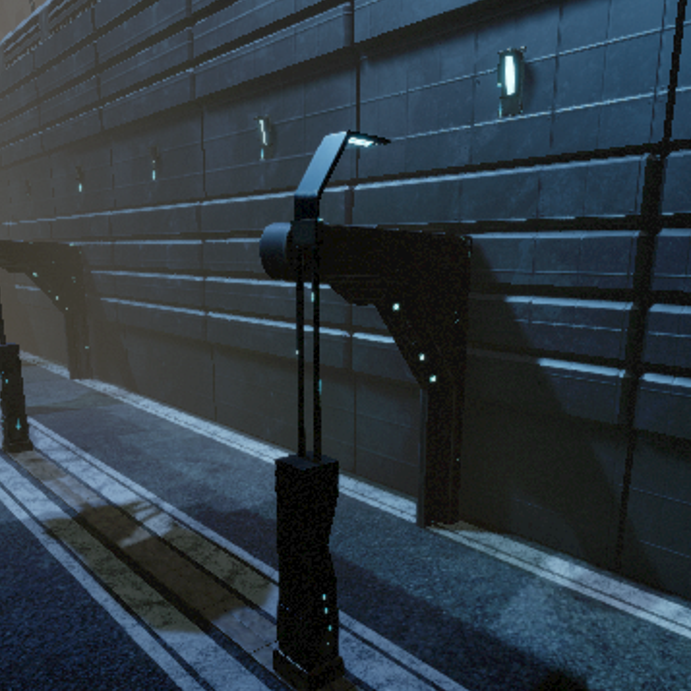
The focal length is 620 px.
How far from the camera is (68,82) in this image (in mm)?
23056

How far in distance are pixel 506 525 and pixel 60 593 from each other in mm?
6843

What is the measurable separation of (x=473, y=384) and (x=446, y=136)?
164 inches

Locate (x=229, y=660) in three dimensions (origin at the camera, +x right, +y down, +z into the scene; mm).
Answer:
(-1321, 3658, 6913)

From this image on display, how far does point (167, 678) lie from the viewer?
260 inches

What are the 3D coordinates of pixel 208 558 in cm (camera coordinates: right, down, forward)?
(-209, 333, 946)

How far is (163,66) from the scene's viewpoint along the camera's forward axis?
58.1 feet

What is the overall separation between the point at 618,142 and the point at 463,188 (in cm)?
254

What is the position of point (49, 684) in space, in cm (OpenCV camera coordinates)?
(-315, 366, 657)

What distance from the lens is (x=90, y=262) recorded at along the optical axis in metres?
23.3

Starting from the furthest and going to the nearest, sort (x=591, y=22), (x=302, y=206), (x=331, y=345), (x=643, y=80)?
(x=331, y=345) > (x=591, y=22) > (x=643, y=80) > (x=302, y=206)

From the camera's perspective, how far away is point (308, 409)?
14333 millimetres

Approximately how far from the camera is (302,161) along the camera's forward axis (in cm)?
1378

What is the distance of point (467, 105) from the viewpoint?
10341 mm

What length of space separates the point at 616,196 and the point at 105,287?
18.5 metres

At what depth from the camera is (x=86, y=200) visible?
23.6 m

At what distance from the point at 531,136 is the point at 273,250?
439 cm

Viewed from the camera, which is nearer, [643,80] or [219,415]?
[643,80]

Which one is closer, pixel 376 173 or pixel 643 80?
pixel 643 80

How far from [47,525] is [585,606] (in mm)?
8819

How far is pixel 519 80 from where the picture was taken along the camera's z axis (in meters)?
9.54

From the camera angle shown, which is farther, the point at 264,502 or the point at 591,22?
the point at 264,502

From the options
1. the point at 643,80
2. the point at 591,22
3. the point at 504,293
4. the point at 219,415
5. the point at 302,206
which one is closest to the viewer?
the point at 302,206
